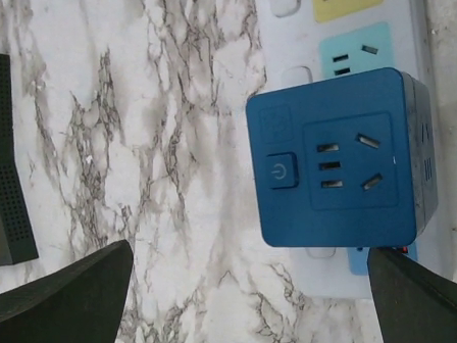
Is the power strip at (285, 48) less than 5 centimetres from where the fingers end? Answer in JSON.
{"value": false}
